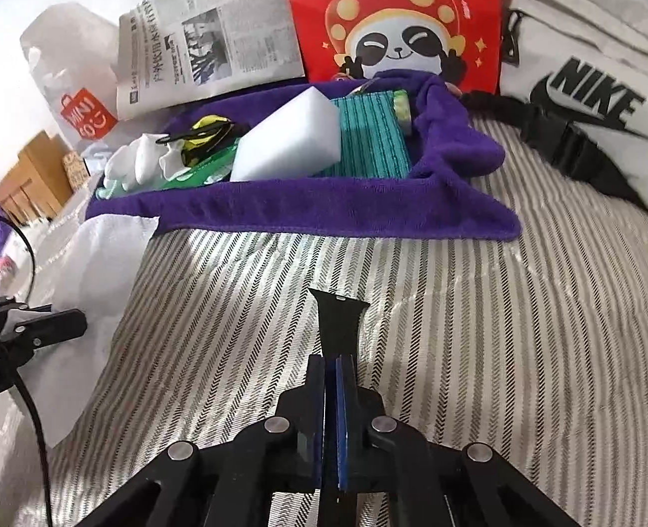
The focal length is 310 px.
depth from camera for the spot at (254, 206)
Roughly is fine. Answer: approximately 20 centimeters
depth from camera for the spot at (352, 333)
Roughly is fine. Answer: approximately 15 centimeters
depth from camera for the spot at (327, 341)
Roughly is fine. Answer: approximately 14 centimeters
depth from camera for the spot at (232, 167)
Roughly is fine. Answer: approximately 22 centimeters
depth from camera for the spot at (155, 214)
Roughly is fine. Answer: approximately 22 centimeters
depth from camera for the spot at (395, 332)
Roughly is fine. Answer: approximately 14 centimeters
